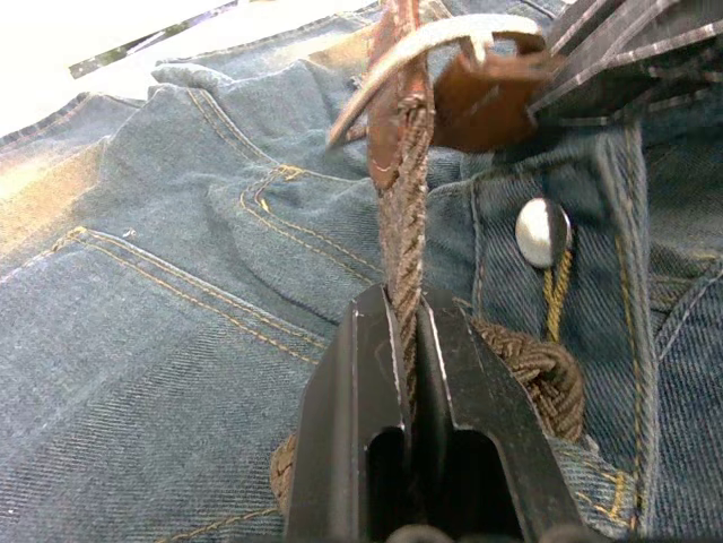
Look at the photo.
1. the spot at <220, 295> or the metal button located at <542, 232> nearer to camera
The metal button located at <542, 232>.
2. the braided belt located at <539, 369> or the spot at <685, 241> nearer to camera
The braided belt located at <539, 369>.
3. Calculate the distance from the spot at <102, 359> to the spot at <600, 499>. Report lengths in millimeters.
148 mm.
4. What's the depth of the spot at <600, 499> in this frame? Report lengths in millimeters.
84 mm.
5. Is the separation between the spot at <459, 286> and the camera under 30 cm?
Yes.
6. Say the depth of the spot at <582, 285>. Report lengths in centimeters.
10.9 cm.
